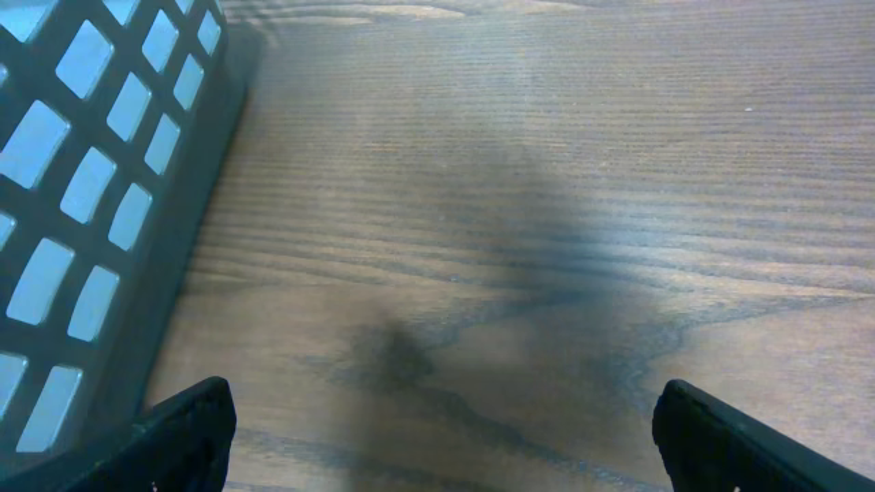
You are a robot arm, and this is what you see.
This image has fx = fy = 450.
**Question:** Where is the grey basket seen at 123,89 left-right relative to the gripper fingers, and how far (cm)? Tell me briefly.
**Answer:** 11.7 centimeters to the left.

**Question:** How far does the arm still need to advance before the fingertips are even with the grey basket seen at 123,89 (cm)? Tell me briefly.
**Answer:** Around 10.1 centimeters to go.

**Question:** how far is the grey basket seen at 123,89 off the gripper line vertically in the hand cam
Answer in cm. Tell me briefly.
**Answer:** 5.3 centimeters up in the wrist view.

